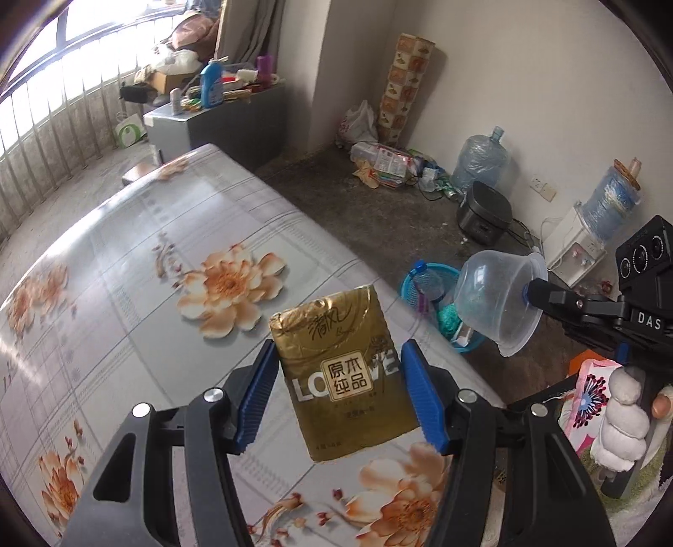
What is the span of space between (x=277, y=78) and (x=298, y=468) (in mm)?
1348

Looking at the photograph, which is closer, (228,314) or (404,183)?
(228,314)

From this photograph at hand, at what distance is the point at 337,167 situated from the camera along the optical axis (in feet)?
4.104

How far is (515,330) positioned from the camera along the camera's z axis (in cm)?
16.3

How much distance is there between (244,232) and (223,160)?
175 mm

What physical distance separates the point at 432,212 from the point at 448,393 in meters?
1.226

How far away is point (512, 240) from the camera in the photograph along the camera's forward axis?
1.196 meters

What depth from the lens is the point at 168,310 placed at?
0.210m

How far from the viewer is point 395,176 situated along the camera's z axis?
119.2 centimetres

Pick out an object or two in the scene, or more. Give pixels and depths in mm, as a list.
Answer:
- gold tissue pack (343, 378): 107 mm
- flowered counter (168, 252): 245 mm

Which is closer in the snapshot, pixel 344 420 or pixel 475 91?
pixel 344 420

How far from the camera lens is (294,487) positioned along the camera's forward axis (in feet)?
0.485

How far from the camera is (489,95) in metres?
0.959

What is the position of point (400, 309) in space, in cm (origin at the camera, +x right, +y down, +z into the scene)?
(6.5, 2.7, 25.8)

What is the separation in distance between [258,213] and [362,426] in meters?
0.269

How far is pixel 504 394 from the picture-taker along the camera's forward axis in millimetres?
692

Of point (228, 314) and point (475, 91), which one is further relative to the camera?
point (475, 91)

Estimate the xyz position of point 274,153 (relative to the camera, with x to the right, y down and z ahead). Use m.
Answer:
(-0.322, -0.673, 1.197)
